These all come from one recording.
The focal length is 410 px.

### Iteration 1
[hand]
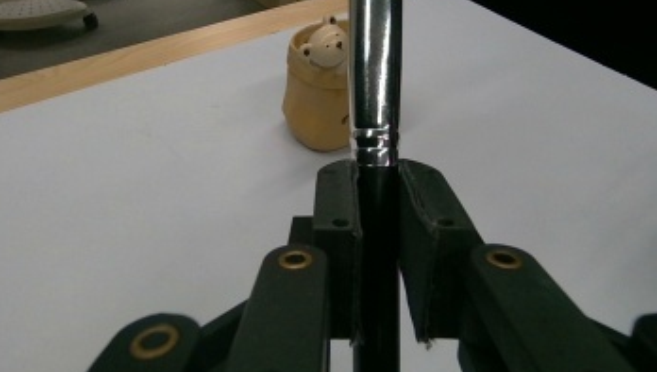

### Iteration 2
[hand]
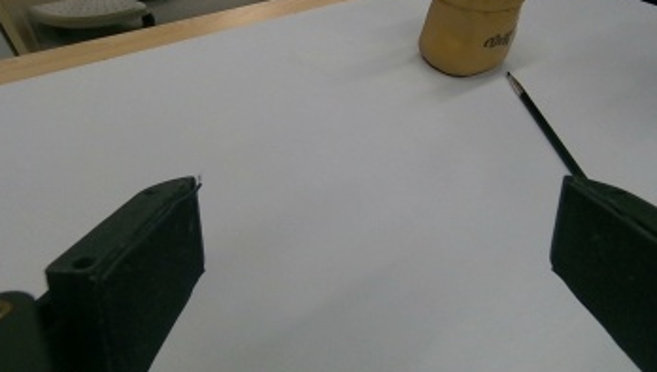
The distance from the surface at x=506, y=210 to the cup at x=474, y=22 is seventeen centimetres.
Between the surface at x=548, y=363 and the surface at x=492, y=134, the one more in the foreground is the surface at x=548, y=363.
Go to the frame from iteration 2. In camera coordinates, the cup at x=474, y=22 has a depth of thirty-three centimetres.
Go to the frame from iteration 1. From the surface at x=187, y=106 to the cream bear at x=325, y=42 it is seventeen centimetres.
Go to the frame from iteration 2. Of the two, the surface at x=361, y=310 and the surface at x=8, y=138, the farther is the surface at x=8, y=138.
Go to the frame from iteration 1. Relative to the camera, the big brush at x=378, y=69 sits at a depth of nine centimetres.
